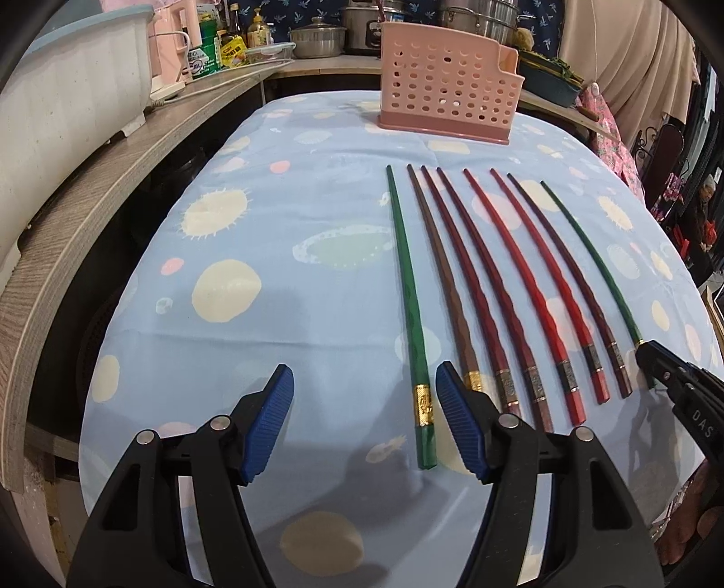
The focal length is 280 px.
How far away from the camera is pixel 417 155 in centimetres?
26.0

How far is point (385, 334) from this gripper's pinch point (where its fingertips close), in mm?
23

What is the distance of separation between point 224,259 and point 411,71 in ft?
0.953

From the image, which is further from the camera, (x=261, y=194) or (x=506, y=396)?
(x=261, y=194)

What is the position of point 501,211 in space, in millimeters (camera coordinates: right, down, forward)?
(120, -71, 212)

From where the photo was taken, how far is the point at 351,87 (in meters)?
0.553

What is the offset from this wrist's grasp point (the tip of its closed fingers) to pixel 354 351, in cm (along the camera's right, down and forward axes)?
(-0.4, -0.5, 0.9)

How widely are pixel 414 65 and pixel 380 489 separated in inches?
15.11

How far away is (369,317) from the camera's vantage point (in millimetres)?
151

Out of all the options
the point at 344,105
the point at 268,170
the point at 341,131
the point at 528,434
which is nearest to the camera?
the point at 528,434

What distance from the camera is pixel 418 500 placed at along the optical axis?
3.77 inches

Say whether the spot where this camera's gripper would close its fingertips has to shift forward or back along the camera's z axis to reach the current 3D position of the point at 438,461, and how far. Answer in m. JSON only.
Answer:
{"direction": "back", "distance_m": 0.024}

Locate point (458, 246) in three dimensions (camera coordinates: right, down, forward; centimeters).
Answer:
(6.6, -3.2, 18.2)

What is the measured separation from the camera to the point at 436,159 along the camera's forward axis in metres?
0.258

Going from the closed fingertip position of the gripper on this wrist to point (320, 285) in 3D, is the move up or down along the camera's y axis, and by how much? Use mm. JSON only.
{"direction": "up", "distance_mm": 39}

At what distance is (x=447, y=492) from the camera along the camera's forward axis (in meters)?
0.097

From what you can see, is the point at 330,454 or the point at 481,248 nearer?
the point at 330,454

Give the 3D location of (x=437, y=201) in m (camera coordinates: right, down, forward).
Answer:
(0.061, -0.074, 0.212)

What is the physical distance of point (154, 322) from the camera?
0.143 m

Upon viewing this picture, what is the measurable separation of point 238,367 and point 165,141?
0.735 feet

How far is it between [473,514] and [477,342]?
9.2cm

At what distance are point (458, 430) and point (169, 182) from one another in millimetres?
551

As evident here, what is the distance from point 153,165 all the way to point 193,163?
0.294m

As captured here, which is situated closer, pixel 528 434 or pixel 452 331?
pixel 528 434

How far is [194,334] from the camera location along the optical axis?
0.461 feet

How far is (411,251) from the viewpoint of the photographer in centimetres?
18.1

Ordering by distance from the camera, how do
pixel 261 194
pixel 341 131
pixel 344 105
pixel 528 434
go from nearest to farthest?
pixel 528 434
pixel 261 194
pixel 341 131
pixel 344 105
